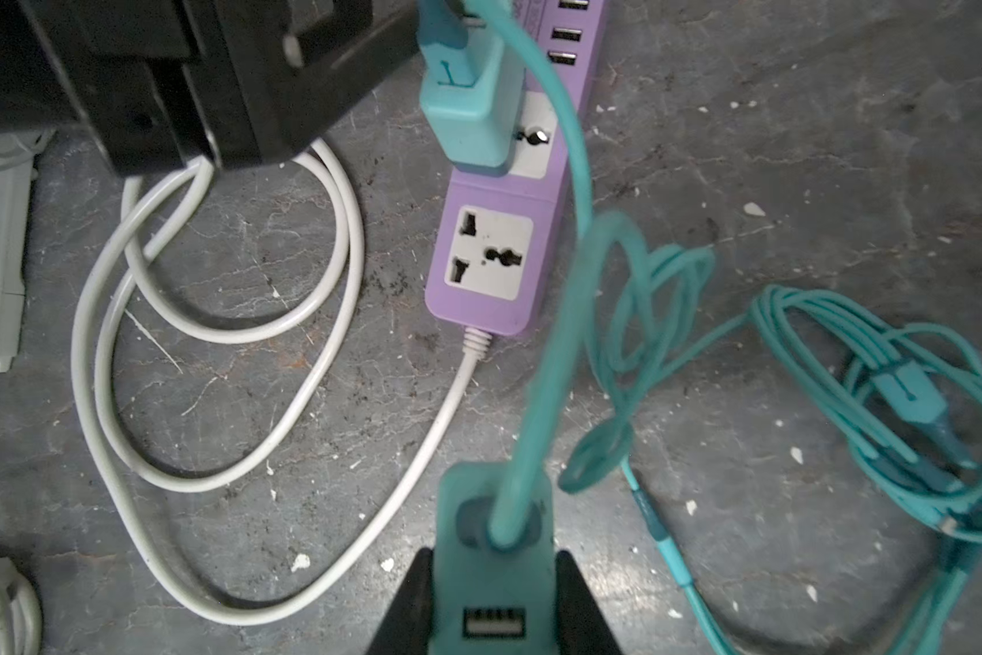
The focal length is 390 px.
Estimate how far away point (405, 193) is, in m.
0.209
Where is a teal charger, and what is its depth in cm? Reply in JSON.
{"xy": [469, 99], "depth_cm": 12.7}
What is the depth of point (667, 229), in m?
0.184
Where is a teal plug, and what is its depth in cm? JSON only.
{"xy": [493, 640], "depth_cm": 7.5}
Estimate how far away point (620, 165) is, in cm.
18.9
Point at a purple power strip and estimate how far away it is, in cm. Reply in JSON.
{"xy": [531, 198], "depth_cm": 16.7}
